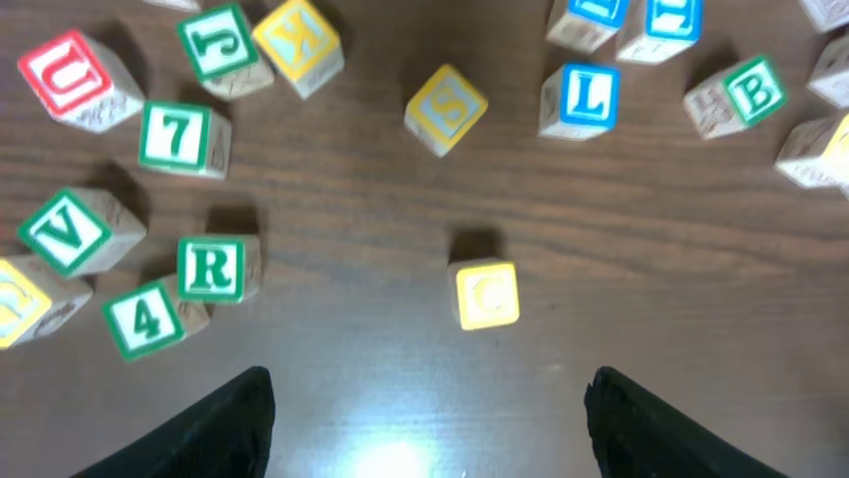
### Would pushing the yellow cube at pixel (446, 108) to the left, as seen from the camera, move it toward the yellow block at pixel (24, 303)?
Yes

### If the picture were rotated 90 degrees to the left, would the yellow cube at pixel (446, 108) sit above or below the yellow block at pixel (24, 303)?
Above

